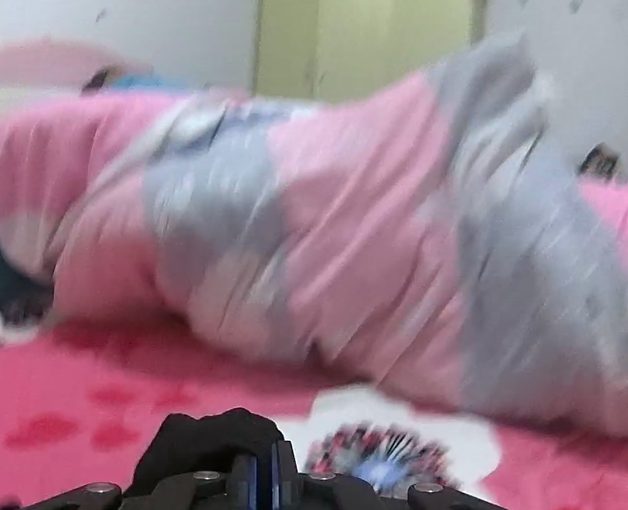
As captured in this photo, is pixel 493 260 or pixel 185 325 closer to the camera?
pixel 493 260

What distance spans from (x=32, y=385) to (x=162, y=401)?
134 mm

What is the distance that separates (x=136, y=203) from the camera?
44.4 cm

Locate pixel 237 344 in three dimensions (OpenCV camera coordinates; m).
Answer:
(-0.079, 0.092, 0.499)

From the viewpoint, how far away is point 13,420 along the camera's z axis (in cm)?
34.6

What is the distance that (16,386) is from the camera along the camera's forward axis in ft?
1.309

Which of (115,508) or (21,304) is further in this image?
(21,304)

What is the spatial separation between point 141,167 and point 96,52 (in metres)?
1.272

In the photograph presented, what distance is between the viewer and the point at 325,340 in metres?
0.479

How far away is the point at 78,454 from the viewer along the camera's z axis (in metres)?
0.321

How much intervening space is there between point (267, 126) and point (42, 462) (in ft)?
1.197

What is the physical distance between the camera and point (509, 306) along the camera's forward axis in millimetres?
420

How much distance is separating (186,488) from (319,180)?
15.09 inches

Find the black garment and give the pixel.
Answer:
(204, 437)

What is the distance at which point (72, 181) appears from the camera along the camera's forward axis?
0.497 meters

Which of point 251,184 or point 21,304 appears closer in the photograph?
point 251,184

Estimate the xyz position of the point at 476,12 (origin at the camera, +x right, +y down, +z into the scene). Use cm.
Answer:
(75.5, -113.6, 197.6)

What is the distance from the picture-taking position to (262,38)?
2.275m
